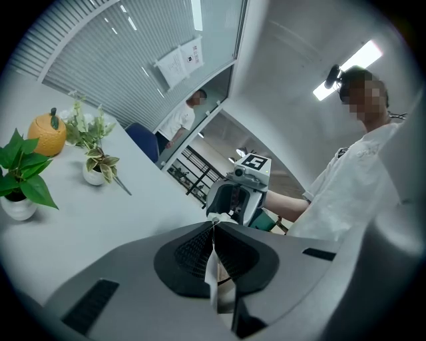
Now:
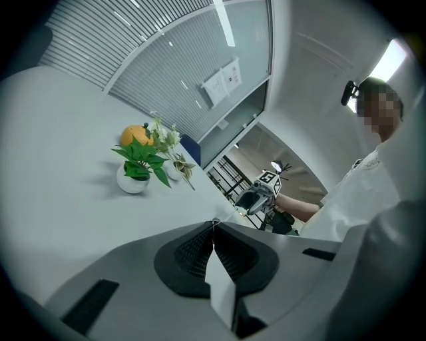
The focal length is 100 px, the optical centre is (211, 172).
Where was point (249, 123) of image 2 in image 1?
[213, 110]
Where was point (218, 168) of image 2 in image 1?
[184, 159]
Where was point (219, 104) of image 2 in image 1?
[177, 87]
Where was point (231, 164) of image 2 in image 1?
[197, 155]
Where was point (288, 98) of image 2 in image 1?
[253, 86]
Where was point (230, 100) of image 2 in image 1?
[190, 83]
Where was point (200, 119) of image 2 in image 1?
[155, 104]
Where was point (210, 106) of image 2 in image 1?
[166, 89]
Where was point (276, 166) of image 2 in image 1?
[241, 153]
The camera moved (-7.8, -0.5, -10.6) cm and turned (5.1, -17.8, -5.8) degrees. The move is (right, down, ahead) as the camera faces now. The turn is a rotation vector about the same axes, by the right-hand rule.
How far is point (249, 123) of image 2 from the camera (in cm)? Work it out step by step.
Match in image 1: (213, 110)
Lens distortion: too large to triangulate
Depth by eye: about 201.5 cm
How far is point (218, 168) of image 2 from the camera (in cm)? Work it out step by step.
Match in image 1: (184, 159)
Lens distortion: small
With the camera's turn undone = (184, 159) rotated by (-5.1, 17.8, 5.8) degrees = (217, 167)
Parallax in x = 217 - 218 = -1 px, too small to triangulate
Depth by eye: about 272.1 cm
